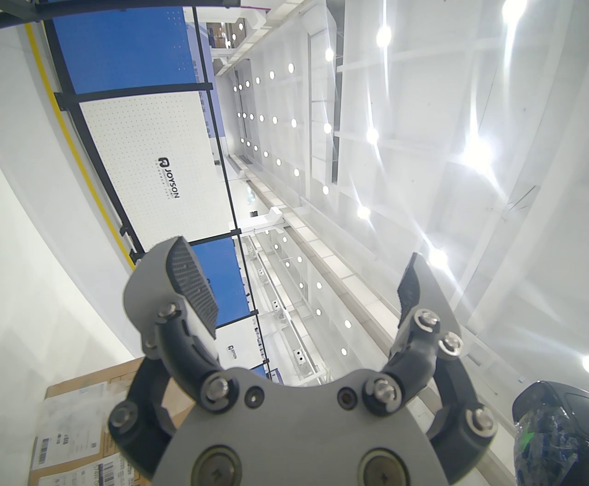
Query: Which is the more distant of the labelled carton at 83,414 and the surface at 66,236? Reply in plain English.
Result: It's the surface at 66,236.
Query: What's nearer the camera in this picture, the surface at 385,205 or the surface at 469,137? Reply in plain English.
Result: The surface at 469,137, by the look of it.
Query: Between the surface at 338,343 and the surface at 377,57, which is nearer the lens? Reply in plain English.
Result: Should be the surface at 377,57.
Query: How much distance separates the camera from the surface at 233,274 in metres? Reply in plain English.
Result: It's 2.87m away.
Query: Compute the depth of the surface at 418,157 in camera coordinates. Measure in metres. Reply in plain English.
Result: Looks like 3.92m.
